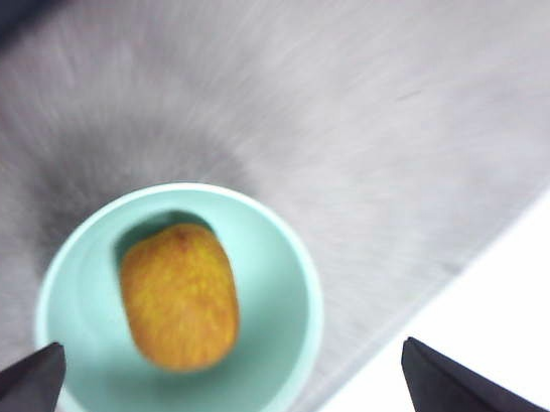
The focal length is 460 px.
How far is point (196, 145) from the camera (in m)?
0.239
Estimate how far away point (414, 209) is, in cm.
26.8
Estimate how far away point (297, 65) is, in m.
0.242
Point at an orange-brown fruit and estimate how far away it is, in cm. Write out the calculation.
Position in the image: (179, 297)
Edge pixels: (161, 230), (200, 367)
Size in pixels = √((200 - 161)² + (367 - 230)²) = 142 px
Physical size ≈ 6.6 cm
Distance from the camera = focal length × physical size / size in pixels = 460 × 6.6 / 142 = 21.4 cm
